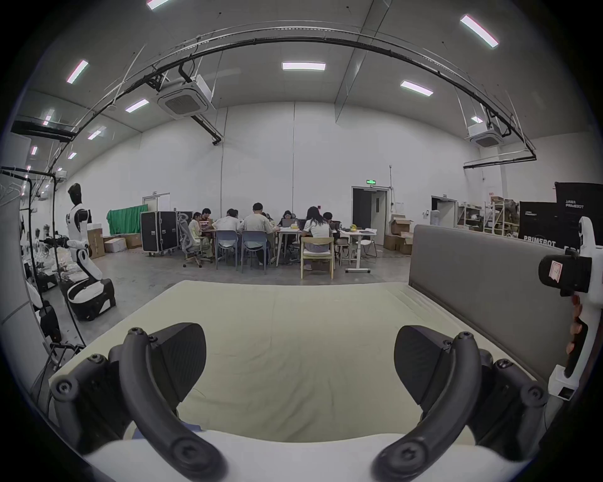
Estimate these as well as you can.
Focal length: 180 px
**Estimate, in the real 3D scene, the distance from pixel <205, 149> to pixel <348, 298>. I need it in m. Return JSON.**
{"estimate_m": 7.1}

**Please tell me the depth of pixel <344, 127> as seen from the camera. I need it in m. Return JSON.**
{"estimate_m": 5.6}

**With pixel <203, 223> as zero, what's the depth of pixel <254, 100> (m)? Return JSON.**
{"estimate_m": 1.2}

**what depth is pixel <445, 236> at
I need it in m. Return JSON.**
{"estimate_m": 0.9}

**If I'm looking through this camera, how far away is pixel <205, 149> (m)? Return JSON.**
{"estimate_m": 5.6}

